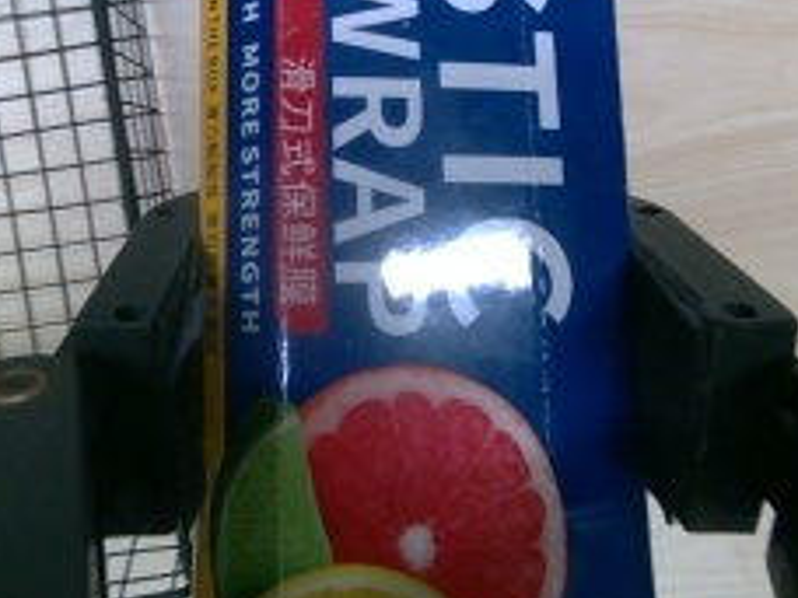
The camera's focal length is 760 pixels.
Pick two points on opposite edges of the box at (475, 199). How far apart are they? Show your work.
Real span ≈ 4.7 cm
Opposite edges: (204, 199), (624, 199)
Apparent span = 624 − 204 = 420 px
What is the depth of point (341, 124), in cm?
8.2
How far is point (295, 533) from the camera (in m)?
0.073
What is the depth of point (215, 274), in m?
0.083
